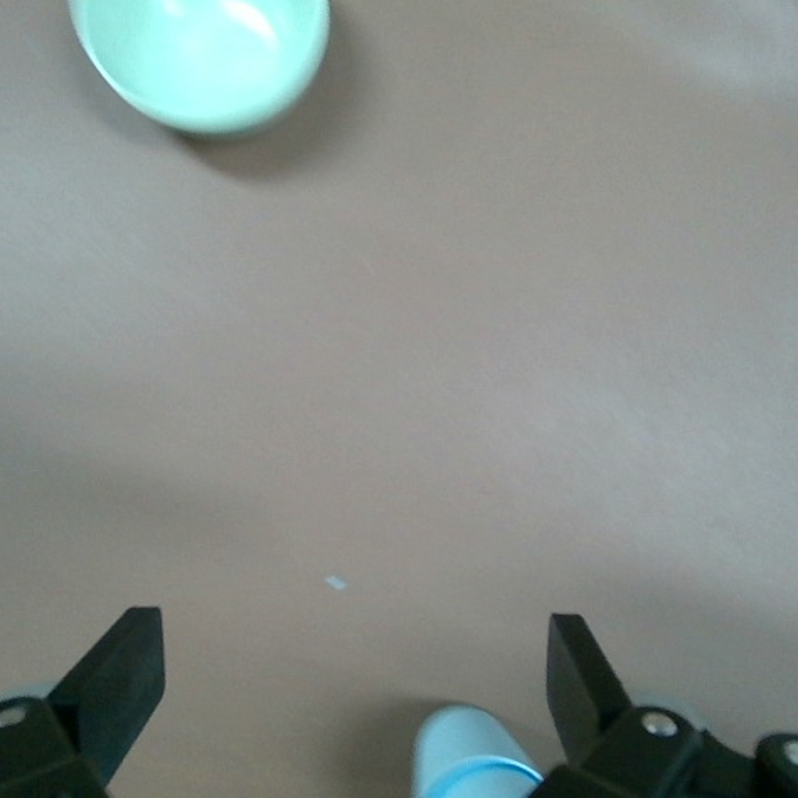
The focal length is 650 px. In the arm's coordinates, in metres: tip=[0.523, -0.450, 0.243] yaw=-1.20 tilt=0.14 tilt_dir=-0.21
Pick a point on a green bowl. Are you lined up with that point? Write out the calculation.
Green bowl: pixel (211, 61)
Spot straight below the gripper: (352, 512)
Gap right in the image ≈ -0.081 m
Gap up in the image ≈ 0.280 m
Image right, in the arm's axes = (cos(yaw), sin(yaw)) = (cos(-1.20), sin(-1.20)) = (0.362, -0.932)
Image up, in the arm's axes = (-sin(yaw), cos(yaw)) = (0.932, 0.362)
Move = gap right · image right + gap up · image up = -0.081 · (0.362, -0.932) + 0.280 · (0.932, 0.362) = (0.232, 0.177) m
Goal = tip + move = (0.523, -0.450) + (0.232, 0.177) = (0.755, -0.273) m
Distance to move = √(0.232² + 0.177²) = 0.292 m
Lined up (within 0.02 m)? 0.292 ≥ 0.02, so no
